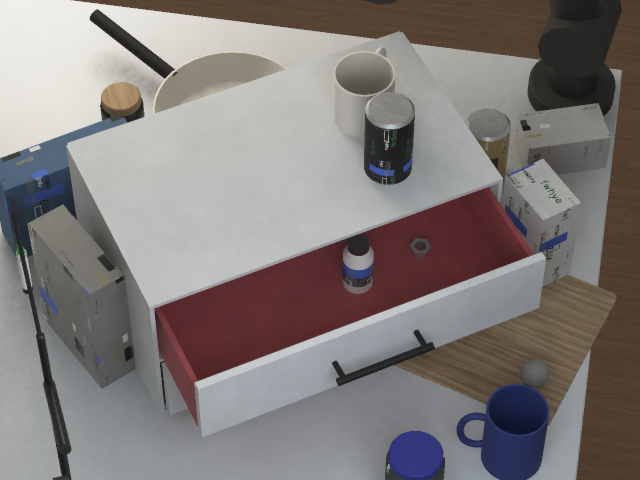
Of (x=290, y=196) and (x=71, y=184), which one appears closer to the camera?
(x=290, y=196)

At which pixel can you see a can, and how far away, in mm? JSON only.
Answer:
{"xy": [389, 138], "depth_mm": 2687}

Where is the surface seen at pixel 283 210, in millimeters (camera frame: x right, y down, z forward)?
(-49, -40, 2739)

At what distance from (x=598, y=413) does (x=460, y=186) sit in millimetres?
1296

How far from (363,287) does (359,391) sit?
162 mm

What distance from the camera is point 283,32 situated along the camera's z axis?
3297mm

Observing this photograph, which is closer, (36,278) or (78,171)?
(78,171)

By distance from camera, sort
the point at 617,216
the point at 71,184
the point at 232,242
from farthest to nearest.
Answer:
the point at 617,216 → the point at 71,184 → the point at 232,242

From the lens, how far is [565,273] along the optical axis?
2979 mm

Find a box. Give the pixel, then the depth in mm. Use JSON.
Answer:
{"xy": [564, 138], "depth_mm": 3059}

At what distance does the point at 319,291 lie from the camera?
110.31 inches

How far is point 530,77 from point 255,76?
0.433 meters

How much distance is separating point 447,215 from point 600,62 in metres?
0.373

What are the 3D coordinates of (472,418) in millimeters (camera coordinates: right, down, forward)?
(204, 239, 2717)

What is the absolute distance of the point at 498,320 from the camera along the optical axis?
9.066ft

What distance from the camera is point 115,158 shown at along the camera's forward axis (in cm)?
279.6

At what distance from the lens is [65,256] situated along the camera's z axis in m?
2.728

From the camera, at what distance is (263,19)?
4.613 metres

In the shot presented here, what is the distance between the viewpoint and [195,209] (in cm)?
274.0
